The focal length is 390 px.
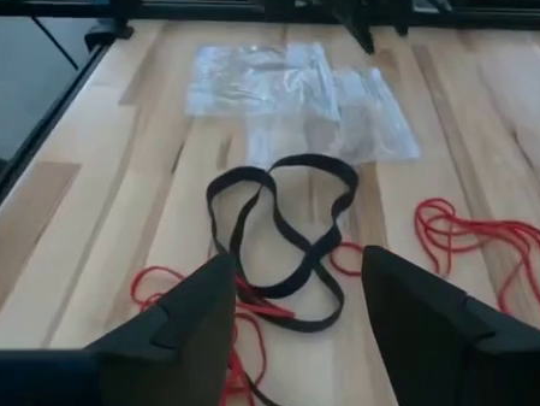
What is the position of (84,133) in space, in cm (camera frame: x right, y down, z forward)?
(-18.5, -7.0, 38.5)

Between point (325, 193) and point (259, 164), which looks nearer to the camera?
point (325, 193)

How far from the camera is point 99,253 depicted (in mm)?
292

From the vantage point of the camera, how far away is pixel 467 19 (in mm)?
528

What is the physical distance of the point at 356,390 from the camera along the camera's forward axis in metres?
0.229

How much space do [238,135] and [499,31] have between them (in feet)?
1.324

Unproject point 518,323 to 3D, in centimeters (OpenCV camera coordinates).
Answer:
(4.1, 2.0, 6.5)

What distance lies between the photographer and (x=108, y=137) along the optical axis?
381 millimetres

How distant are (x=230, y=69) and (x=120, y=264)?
0.276 m

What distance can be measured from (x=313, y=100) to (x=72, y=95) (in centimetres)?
26.7

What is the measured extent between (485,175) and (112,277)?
12.61 inches

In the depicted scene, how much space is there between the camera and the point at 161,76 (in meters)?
0.453

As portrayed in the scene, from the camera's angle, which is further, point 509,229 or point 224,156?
point 224,156

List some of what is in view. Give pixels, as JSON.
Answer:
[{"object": "black rubber band", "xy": [283, 230]}]

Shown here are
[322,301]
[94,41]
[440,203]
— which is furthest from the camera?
[94,41]

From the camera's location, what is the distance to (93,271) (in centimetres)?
28.1

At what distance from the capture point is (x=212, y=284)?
0.260 ft

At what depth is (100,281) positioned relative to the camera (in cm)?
27.6
